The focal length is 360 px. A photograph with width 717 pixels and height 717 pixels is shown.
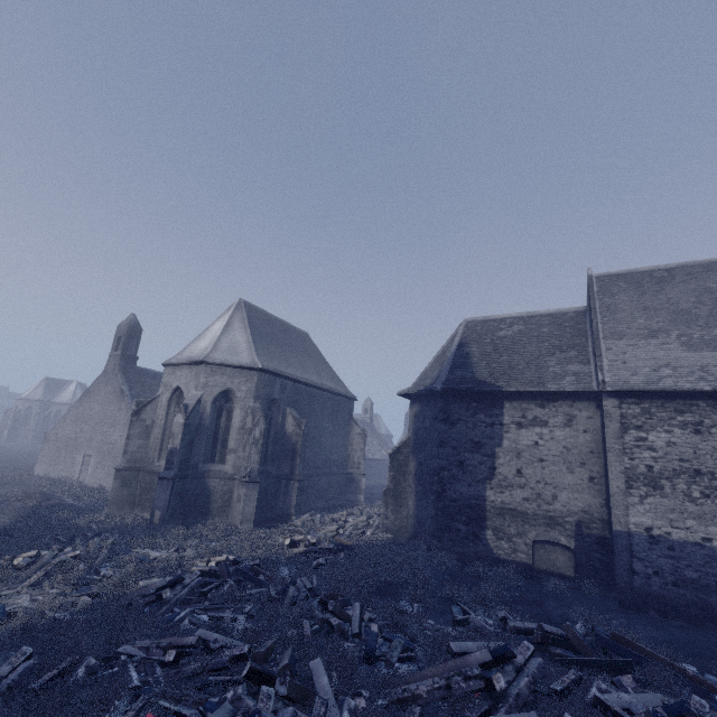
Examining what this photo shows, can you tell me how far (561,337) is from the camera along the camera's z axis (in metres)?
16.3

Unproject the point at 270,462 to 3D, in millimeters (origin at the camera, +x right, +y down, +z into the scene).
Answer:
(-4669, 5501, 19031)

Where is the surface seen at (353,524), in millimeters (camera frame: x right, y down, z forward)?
(-248, 8186, 17641)

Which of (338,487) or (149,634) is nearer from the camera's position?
(149,634)

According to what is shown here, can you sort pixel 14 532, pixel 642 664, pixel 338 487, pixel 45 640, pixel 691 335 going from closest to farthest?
pixel 45 640, pixel 642 664, pixel 14 532, pixel 691 335, pixel 338 487

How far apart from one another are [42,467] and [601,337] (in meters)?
38.7

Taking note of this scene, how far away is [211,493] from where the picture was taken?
53.9 ft

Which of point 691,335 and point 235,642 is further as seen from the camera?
point 691,335

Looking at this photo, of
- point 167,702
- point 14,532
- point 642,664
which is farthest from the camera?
point 14,532

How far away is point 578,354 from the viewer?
1508 cm

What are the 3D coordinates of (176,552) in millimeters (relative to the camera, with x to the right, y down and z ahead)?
(-6268, 6693, 12344)

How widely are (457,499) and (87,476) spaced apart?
84.3 feet

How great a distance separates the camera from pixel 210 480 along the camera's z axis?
16484 millimetres

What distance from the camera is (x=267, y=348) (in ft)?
66.9

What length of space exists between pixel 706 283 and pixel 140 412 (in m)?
25.7

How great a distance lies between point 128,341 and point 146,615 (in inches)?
1008

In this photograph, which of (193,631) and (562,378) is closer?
(193,631)

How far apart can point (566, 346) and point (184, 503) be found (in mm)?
18283

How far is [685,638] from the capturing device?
964 cm

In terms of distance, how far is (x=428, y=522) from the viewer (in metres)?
16.0

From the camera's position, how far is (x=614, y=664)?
7.10 meters

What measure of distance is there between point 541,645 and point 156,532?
44.4 feet

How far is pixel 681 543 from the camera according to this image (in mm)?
11055
